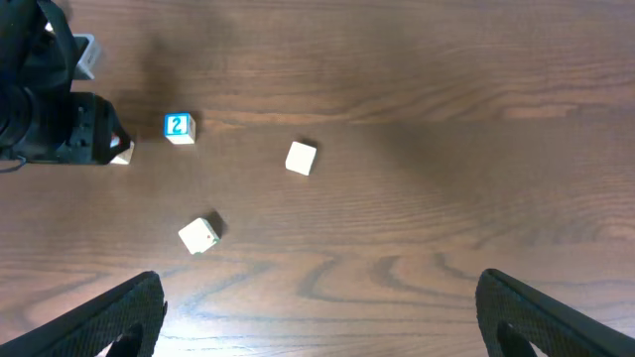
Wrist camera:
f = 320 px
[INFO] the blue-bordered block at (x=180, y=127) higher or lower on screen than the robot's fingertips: higher
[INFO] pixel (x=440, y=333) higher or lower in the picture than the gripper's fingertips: lower
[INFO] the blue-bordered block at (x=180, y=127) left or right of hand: left
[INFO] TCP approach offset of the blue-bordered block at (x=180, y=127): 0.31m
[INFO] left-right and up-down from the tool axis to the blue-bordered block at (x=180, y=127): 0.17m to the left; 0.04m down
